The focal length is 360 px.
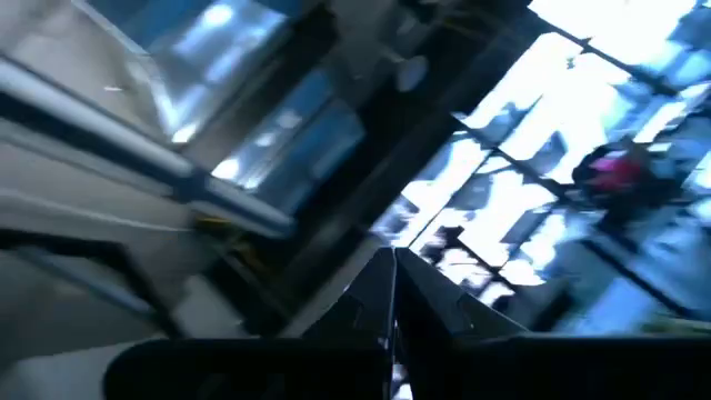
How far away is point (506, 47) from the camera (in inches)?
123.41

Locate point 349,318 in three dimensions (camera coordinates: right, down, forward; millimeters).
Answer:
(-2, 21, 64)

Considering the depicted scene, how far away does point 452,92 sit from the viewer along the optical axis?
3.117 metres

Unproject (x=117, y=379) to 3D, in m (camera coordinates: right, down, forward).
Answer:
(-0.024, 0.018, 0.035)

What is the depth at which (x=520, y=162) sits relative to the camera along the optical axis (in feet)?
9.725

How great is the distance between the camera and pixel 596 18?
3.046 metres

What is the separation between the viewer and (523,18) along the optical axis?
315.0 cm

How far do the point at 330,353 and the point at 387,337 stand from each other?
1.08 inches

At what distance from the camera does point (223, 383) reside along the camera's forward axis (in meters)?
0.035

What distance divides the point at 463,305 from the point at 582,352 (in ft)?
0.116

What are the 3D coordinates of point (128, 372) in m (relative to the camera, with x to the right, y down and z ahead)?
(-0.023, 0.017, 0.035)

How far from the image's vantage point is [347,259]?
9.850 ft

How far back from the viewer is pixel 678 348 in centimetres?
3.4

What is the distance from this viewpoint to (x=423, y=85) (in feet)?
10.261
